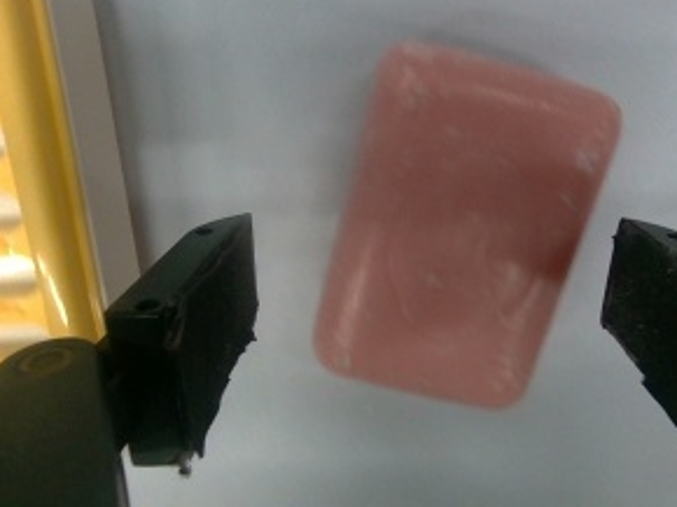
Can u tell how long the soap bar is
Reply in plain English.
=> 7.5cm end to end.
how far away is the soap bar from the camera in this shot
Reply in plain English.
=> Roughly 10.6cm from the viewpoint.
Give me the width of the soap bar, please. Reply in plain English.
=> I'd say 5.0cm.
